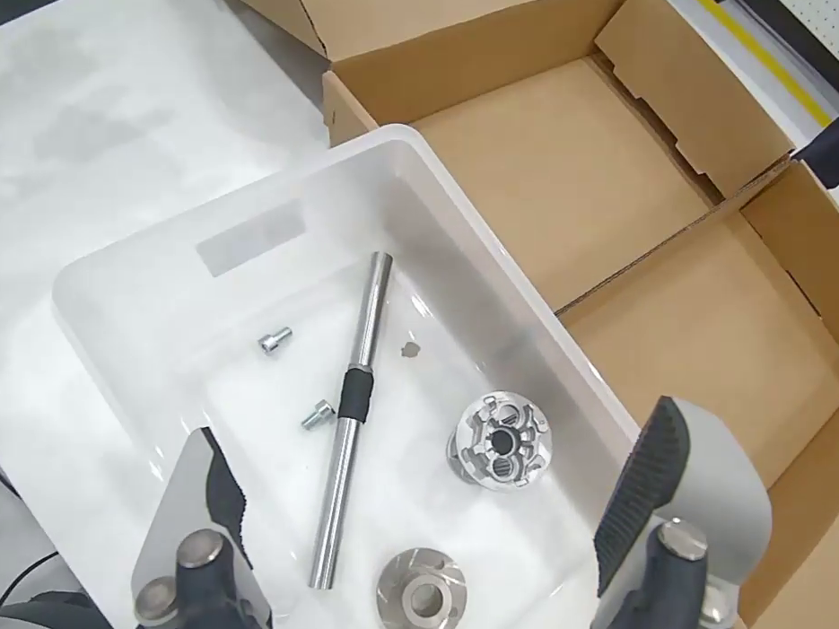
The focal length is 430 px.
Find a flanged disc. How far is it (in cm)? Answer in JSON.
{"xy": [422, 600], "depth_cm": 26.0}
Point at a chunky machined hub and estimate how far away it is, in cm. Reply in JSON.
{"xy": [502, 453], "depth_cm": 25.0}
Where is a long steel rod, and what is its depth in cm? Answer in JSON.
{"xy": [350, 430], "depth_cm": 27.1}
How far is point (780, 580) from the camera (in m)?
0.257
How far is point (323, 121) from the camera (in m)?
0.334
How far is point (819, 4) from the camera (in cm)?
123.0
